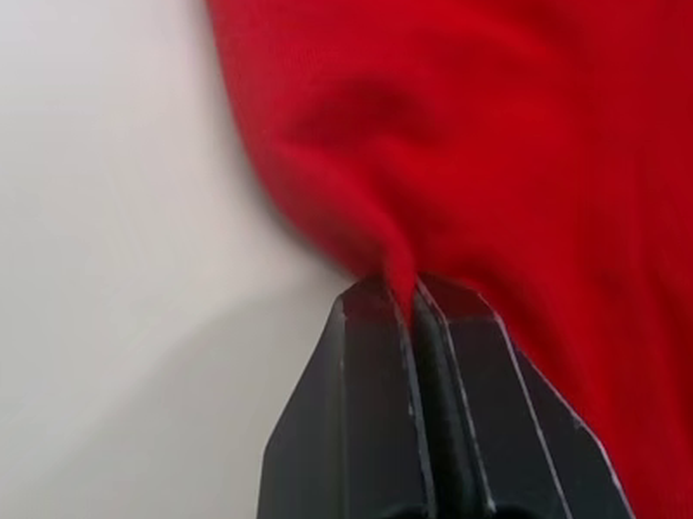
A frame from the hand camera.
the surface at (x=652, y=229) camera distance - 4 in.
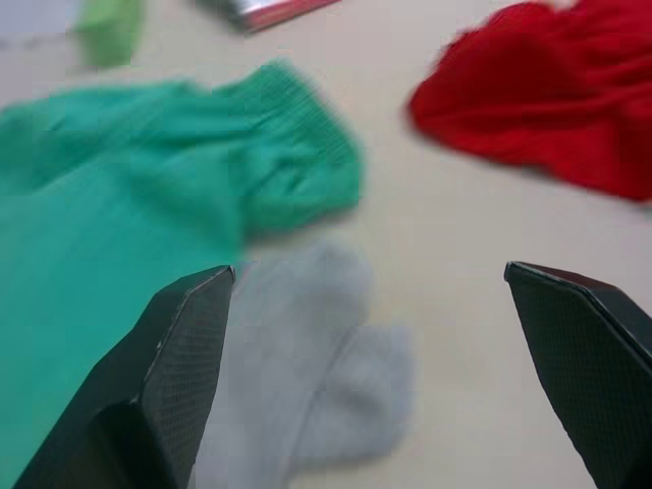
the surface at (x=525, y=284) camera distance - 4 in.
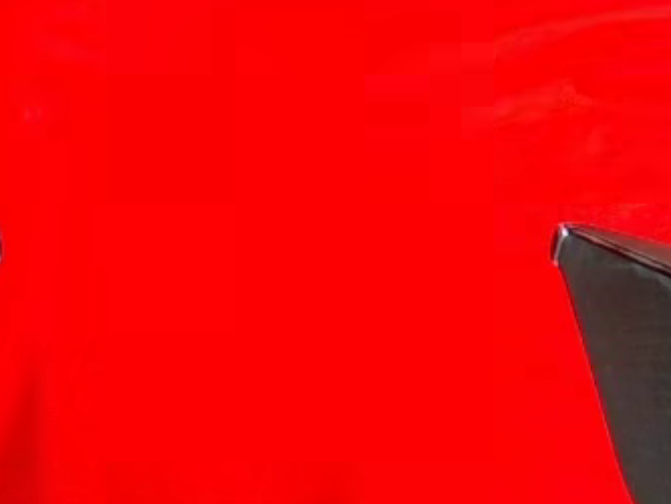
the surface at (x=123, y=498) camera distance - 8 in.
